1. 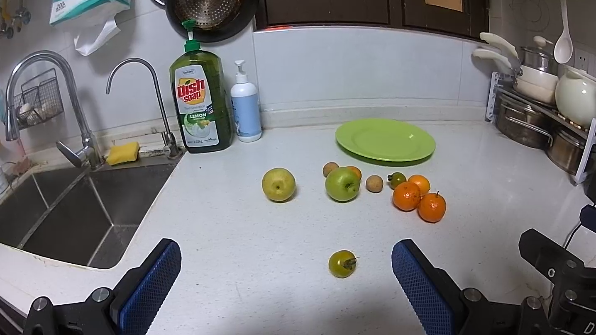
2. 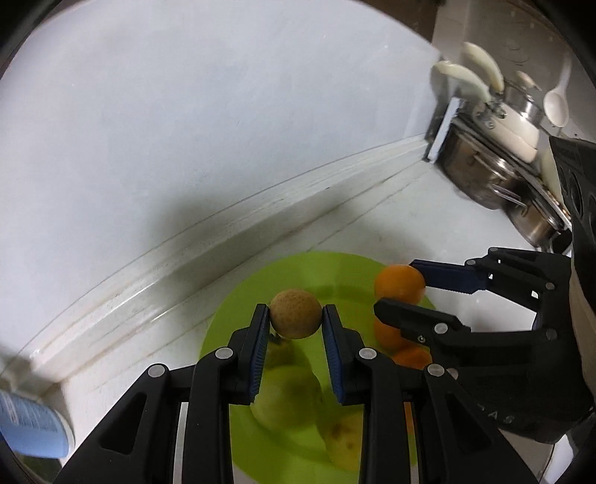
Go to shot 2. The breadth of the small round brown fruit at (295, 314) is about 2.7 cm.
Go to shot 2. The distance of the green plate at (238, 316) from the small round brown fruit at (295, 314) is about 8.4 cm.
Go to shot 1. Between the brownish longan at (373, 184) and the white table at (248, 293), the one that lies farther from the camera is the brownish longan.
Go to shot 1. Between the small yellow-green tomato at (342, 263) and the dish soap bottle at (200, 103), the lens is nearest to the small yellow-green tomato.
